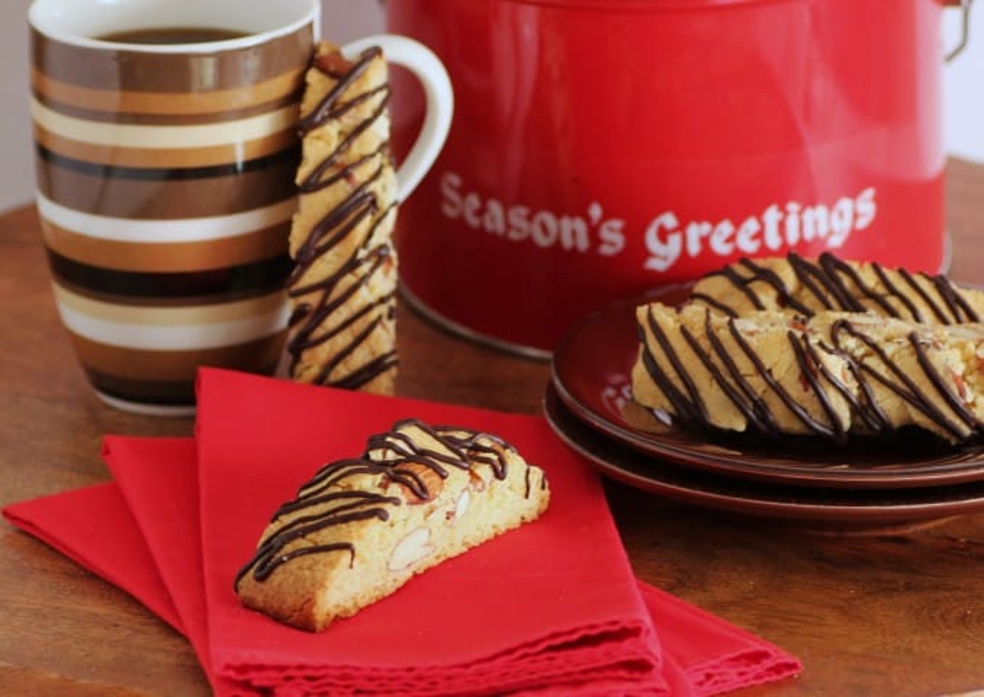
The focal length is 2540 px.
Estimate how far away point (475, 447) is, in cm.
69.7
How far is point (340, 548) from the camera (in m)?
0.653
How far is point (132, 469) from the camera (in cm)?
73.0
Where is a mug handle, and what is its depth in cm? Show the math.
Location: (433, 100)
Edges: (404, 37), (420, 182)
Size in pixels = √((420 - 404)² + (182 - 37)²) = 146 px
Real size ≈ 4.5 cm
Depth = focal length × real size / size in pixels = 2540 × 4.5 / 146 = 78.3 cm
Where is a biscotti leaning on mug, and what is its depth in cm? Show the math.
Location: (346, 228)
Edges: (340, 51), (343, 385)
Size in pixels = √((343 - 340)² + (385 - 51)²) = 334 px
Real size ≈ 10.0 cm
Depth = focal length × real size / size in pixels = 2540 × 10.0 / 334 = 76.0 cm
